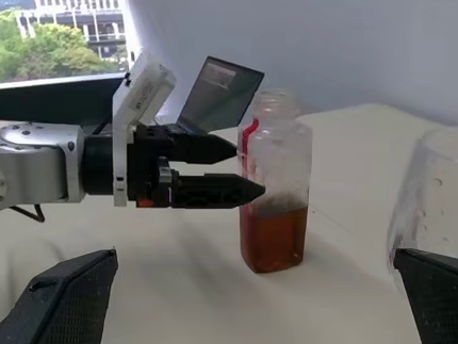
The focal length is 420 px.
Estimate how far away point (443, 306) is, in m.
0.08
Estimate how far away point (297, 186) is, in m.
0.35
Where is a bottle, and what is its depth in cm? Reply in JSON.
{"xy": [275, 144], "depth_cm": 32.4}
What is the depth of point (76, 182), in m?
0.32
